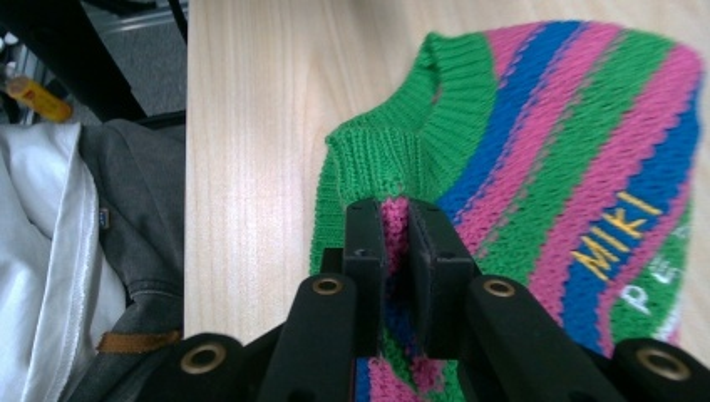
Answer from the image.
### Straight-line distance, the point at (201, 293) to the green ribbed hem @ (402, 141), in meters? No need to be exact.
Around 0.11 m.

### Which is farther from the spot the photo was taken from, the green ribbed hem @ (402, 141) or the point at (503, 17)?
The point at (503, 17).

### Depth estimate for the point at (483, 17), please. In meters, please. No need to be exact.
Around 0.19 m.

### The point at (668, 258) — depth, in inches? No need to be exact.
Around 4 in.

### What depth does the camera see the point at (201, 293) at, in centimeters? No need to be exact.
Around 16 cm.

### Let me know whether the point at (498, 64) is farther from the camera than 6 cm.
Yes.

